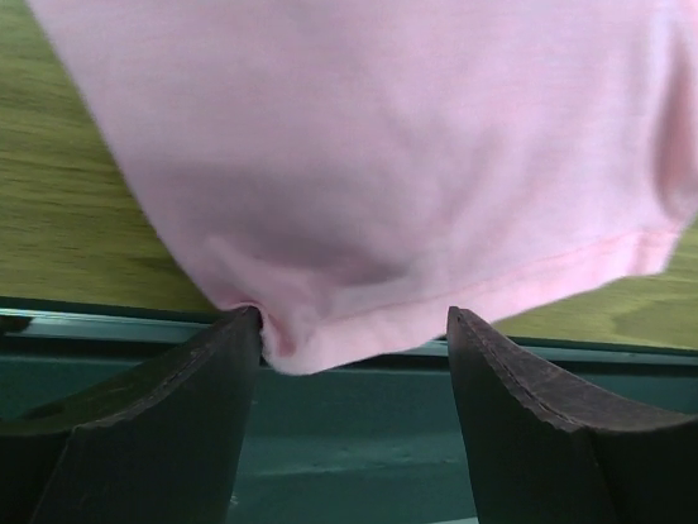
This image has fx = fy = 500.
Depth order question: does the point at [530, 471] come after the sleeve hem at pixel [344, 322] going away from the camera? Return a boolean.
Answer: false
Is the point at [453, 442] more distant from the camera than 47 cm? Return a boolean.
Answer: false
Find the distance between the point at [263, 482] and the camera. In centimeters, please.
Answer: approximately 21.6 cm
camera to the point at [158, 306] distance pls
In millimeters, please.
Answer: approximately 148 mm
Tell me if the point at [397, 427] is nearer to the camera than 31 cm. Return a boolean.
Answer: true
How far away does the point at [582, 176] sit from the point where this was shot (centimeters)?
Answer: approximately 15.7 cm
